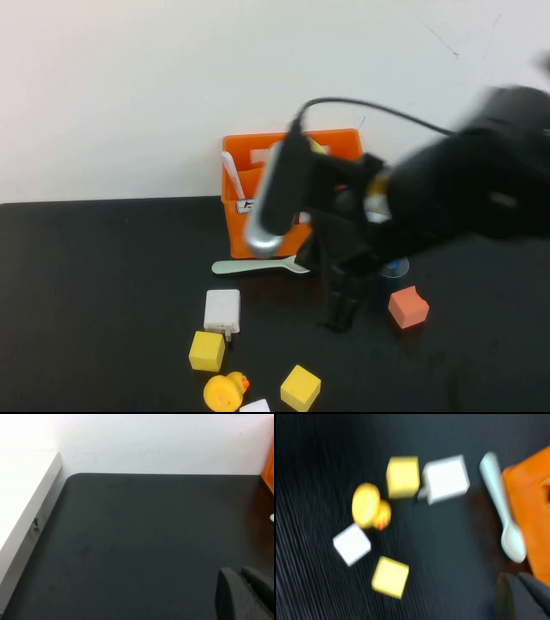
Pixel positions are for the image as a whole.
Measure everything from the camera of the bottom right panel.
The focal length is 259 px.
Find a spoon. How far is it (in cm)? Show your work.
Position in the image: (502, 517)
Edge pixels: (486, 453), (517, 562)
Size in pixels = √((517 - 486)² + (562 - 453)²) = 113 px
Actual size ≈ 18.0 cm
Depth = focal length · actual size / size in pixels = 259 · 18.0 / 113 = 41.3 cm
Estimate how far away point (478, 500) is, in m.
0.403
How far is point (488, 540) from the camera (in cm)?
40.2
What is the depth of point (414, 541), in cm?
37.6
